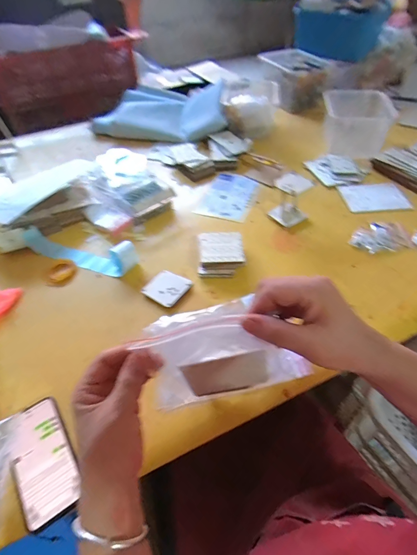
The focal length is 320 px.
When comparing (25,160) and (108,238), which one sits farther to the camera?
(25,160)

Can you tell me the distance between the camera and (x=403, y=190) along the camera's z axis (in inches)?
34.12

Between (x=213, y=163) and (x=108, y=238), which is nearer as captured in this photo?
(x=108, y=238)

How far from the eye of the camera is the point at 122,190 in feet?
2.667

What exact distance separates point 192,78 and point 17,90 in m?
1.321

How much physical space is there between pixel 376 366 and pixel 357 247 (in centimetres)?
47.7

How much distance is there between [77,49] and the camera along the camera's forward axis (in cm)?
150.6

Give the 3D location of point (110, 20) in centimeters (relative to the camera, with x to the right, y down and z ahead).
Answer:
(-52.5, -138.6, 171.9)

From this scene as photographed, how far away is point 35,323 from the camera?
2.012 feet

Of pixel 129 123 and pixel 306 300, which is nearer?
pixel 306 300

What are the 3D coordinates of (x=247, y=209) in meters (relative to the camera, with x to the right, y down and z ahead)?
(0.100, -0.174, 0.815)

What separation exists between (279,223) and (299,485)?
53.4cm

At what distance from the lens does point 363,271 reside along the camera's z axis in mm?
643

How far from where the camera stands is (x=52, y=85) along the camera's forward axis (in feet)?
5.175

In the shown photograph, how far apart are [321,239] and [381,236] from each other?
130mm

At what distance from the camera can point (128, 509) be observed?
0.300 metres

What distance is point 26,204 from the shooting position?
74.1cm

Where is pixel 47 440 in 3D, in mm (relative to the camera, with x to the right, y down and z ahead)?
(-235, 239, 466)

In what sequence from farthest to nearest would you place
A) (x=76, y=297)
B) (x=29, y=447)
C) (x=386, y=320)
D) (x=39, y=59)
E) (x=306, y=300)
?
(x=39, y=59), (x=76, y=297), (x=386, y=320), (x=29, y=447), (x=306, y=300)

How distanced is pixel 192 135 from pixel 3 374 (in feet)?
2.987

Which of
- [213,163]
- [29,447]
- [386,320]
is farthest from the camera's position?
[213,163]

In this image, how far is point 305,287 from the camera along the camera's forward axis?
0.279 meters

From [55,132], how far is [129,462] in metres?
1.261
